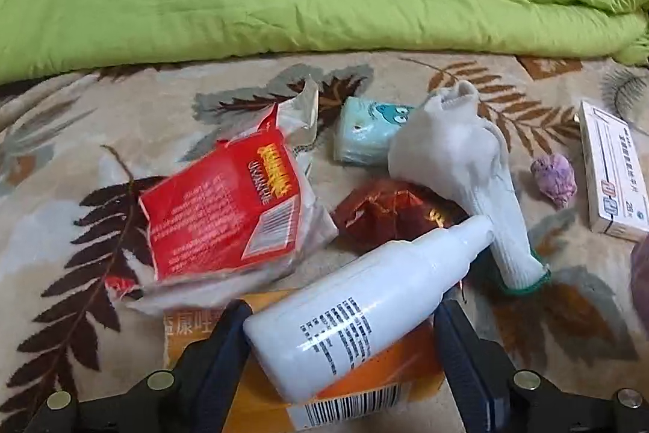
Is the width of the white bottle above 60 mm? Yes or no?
No
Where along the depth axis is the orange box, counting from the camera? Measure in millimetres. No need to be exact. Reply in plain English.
The scene depth at the orange box is 113 mm.
